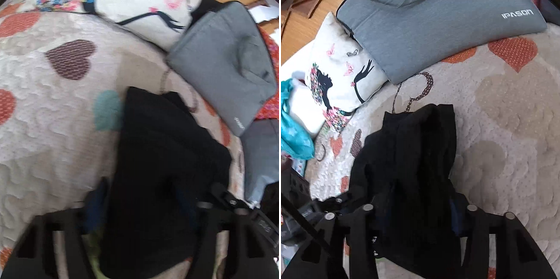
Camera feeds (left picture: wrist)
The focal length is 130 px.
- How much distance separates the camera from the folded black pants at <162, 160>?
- Its depth is about 13.4 centimeters.
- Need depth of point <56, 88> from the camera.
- I'd estimate 12.0 centimeters.
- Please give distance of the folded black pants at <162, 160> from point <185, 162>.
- It comes to 3.2 centimeters.
